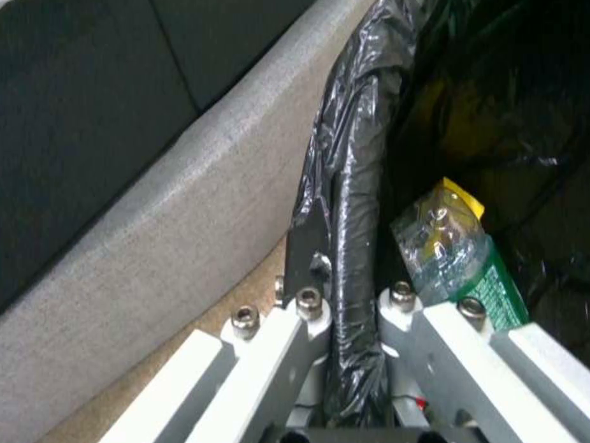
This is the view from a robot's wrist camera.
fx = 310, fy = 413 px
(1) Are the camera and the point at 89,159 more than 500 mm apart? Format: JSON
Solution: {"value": false}
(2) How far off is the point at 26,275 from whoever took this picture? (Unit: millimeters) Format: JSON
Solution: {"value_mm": 248}
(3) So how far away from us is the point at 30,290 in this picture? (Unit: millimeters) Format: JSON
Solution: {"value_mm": 259}
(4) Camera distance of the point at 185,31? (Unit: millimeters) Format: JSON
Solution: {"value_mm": 273}
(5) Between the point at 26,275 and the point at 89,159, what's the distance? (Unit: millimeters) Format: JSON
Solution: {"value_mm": 88}
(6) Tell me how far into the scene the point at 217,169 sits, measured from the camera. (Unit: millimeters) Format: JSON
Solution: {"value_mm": 316}
